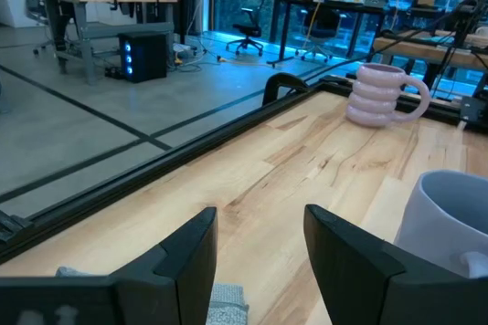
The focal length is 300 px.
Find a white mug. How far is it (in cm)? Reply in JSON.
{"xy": [460, 231], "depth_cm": 18.9}
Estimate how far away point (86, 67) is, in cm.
307.8
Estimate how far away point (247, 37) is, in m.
4.860
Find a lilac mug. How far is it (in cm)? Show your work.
Location: (382, 78)
Edge pixels: (353, 90), (427, 105)
Span in the image = sqrt((427 - 353)^2 + (105 - 90)^2) = 76 px
Actual span: about 14.3 cm
Distance from the camera = focal length * actual span / span in the image = 300 * 14.3 / 76 = 56.4 cm
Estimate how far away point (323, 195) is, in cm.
37.0
